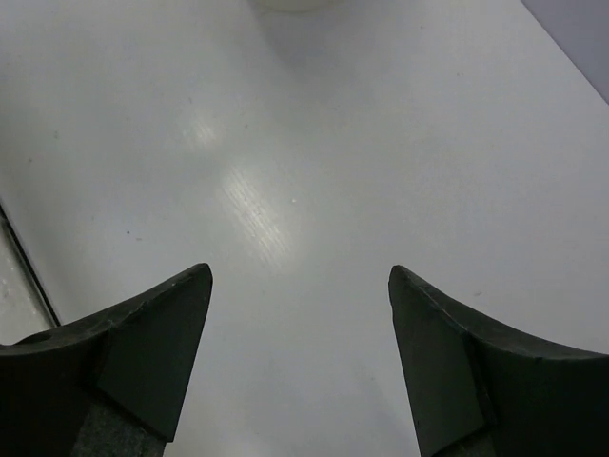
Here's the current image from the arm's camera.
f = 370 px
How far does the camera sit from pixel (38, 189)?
~42.0 centimetres
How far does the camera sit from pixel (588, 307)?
~42.0 centimetres
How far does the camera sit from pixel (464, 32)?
~49.3 centimetres
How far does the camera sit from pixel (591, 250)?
~43.5 centimetres
